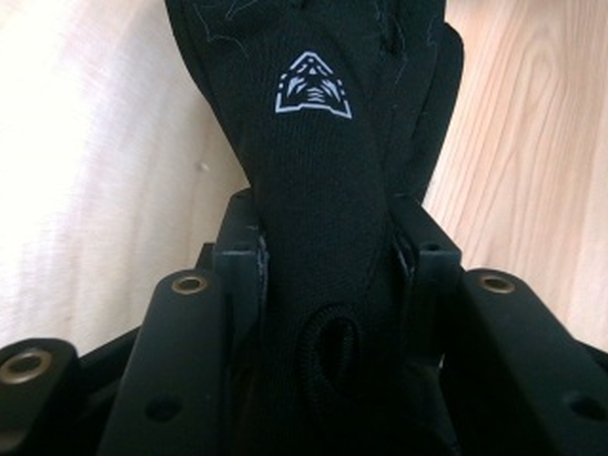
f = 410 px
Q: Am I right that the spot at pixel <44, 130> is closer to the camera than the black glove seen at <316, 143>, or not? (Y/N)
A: N.
